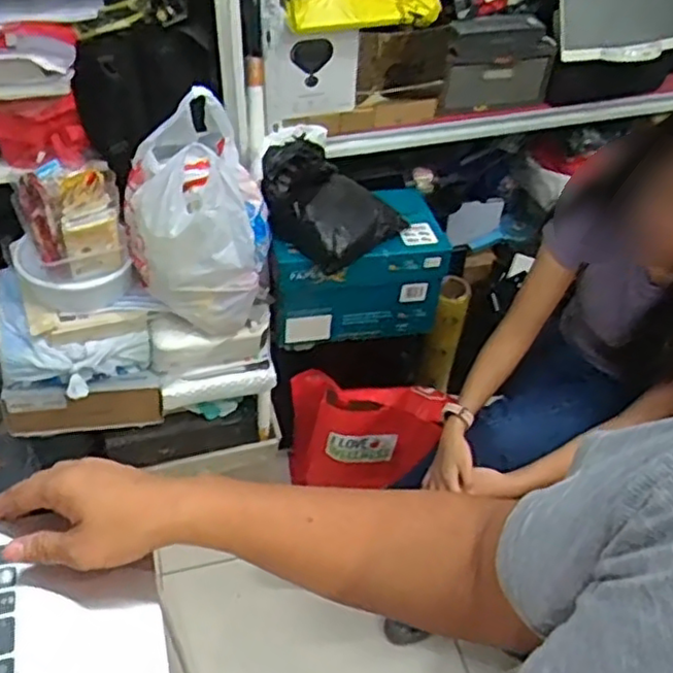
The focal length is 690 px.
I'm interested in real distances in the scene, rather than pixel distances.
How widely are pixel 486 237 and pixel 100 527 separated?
1.56 metres

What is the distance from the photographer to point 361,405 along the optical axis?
1517 millimetres

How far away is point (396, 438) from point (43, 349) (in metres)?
0.77

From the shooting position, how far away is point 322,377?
1.51 m

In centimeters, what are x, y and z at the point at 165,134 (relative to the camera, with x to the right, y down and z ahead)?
(-29.8, -35.2, 119.3)

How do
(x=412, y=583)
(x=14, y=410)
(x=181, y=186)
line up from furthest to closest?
(x=14, y=410) > (x=181, y=186) > (x=412, y=583)

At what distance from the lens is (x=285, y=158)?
4.213 feet

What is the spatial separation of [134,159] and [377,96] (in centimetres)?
51.4

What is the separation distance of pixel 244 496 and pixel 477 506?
16.2 centimetres

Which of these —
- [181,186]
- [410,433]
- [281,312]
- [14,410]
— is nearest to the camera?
[181,186]

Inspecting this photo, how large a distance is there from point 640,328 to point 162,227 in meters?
0.77

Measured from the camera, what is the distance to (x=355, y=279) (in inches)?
54.02

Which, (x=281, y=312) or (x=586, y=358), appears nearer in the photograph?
(x=586, y=358)

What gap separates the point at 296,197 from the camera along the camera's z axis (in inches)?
53.21

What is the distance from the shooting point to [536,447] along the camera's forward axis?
112.8cm

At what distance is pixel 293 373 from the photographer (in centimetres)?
153.2

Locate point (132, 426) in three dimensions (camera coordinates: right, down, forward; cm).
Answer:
(-40.1, 17.6, 134.7)

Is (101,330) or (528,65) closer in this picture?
(101,330)

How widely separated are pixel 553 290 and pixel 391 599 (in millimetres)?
856

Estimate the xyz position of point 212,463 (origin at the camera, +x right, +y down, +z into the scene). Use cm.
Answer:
(-27.0, 27.6, 150.4)

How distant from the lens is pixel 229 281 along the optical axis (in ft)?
3.97

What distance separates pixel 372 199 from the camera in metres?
1.42

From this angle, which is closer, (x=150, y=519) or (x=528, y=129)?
(x=150, y=519)
